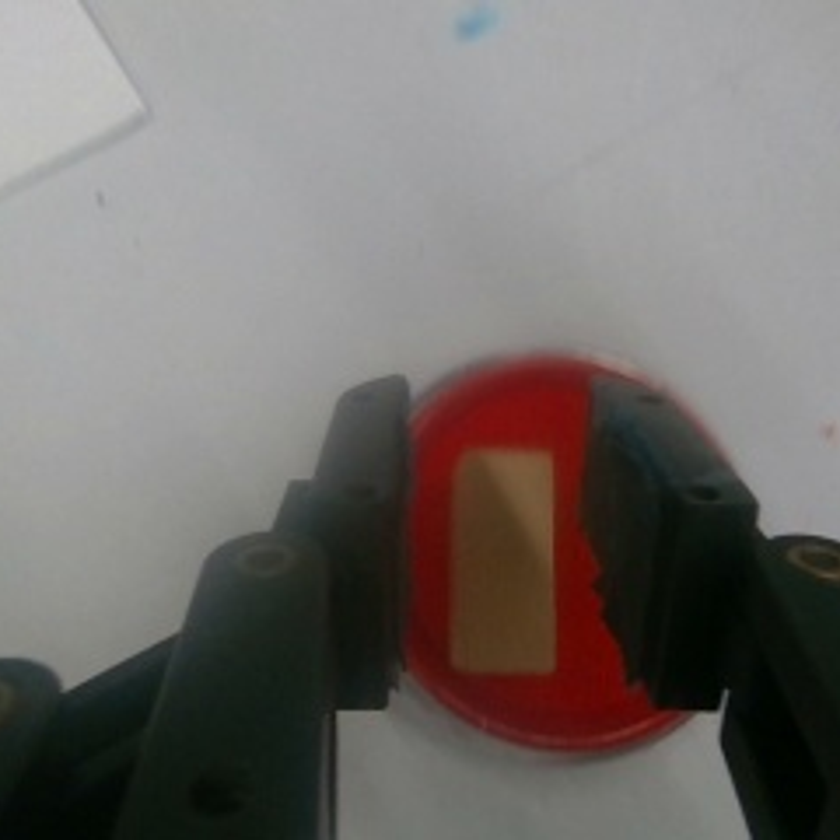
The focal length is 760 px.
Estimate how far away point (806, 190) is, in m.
0.189
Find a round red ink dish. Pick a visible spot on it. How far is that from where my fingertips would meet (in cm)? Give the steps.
Where the fingertips would meet: at (496, 463), depth ≈ 11.2 cm
Round red ink dish: at (565, 705), depth ≈ 13.9 cm
Ahead = object depth - fingertip depth = 13.9 - 11.2 = 2.7 cm
Right of the fingertips ≈ 1.5 cm
Down from the fingertips ≈ 4.6 cm
Distance = √(ahead² + right² + down²) = √(2.7² + 1.5² + 4.6²) = 5.5 cm
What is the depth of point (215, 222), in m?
0.170
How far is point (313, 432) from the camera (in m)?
0.162
